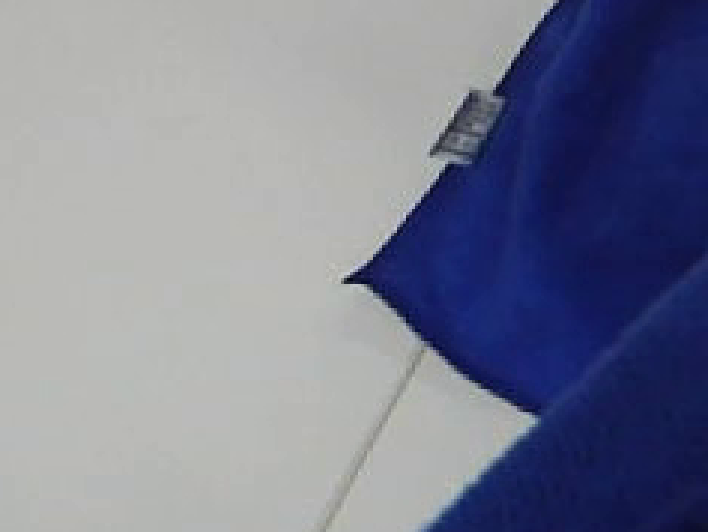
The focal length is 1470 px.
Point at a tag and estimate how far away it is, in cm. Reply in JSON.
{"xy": [467, 133], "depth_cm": 52.4}
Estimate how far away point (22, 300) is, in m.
0.649
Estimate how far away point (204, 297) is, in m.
0.588
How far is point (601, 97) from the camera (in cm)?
49.4
